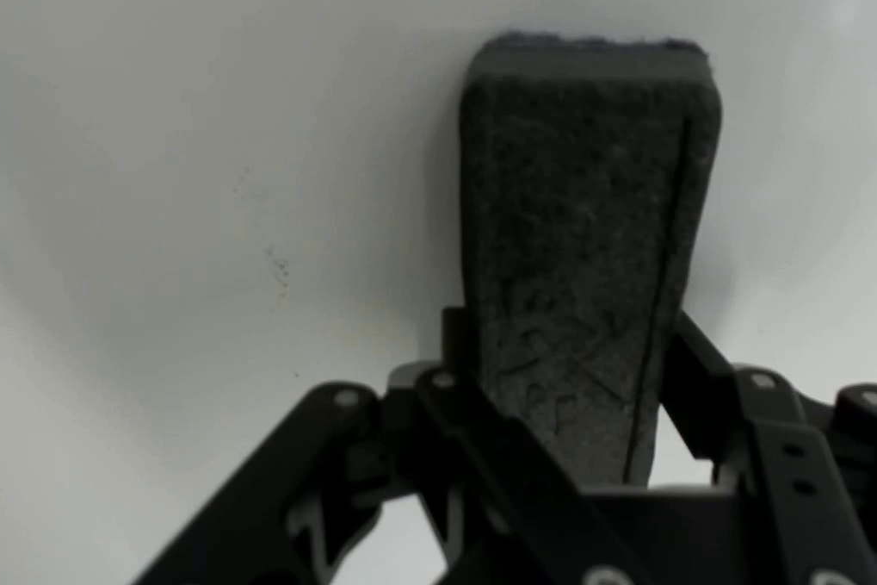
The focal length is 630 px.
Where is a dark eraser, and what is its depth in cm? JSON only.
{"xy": [578, 205], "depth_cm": 12.9}
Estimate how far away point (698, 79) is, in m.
0.12
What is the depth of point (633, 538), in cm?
8.6
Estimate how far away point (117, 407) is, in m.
0.23
